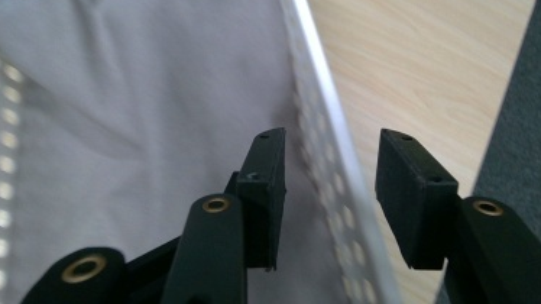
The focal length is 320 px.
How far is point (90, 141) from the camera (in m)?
0.187
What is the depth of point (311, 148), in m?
0.184
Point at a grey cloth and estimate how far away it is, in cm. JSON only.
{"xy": [146, 45], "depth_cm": 21.1}
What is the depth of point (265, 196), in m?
0.072
